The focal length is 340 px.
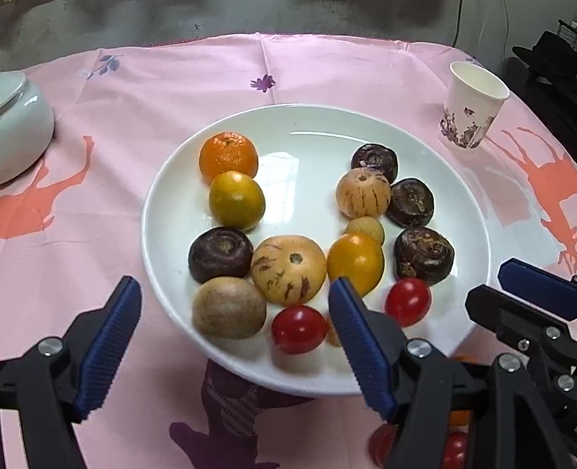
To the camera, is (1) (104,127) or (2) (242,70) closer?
(1) (104,127)

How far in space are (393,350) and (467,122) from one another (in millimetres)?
299

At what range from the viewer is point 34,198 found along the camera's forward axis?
0.24 metres

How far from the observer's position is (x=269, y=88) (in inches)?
13.96

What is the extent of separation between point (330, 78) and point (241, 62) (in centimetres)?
11.6

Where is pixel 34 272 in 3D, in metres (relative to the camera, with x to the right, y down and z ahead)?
(-0.186, 0.035, 0.197)

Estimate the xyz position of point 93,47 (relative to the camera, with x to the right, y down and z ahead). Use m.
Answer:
(-0.532, -0.518, 0.715)

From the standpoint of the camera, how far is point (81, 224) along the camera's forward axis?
0.23 metres

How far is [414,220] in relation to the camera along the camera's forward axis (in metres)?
0.25

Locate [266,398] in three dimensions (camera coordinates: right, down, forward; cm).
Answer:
(-0.9, 9.5, 17.9)

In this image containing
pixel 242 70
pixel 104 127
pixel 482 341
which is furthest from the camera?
pixel 242 70

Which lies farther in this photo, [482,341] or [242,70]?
[242,70]

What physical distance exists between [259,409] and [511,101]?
0.53 meters

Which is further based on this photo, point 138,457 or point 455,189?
point 455,189

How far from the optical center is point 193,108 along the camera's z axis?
32.2cm

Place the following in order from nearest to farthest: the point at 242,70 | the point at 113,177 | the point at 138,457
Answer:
the point at 138,457 < the point at 113,177 < the point at 242,70

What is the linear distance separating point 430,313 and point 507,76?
4.350ft

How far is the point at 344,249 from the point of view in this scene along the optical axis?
0.20m

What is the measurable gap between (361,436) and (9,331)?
238mm

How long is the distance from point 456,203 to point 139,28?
886 millimetres

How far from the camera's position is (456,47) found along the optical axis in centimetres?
91.5

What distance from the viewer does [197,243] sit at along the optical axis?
20.5 cm

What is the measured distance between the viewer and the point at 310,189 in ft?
0.90
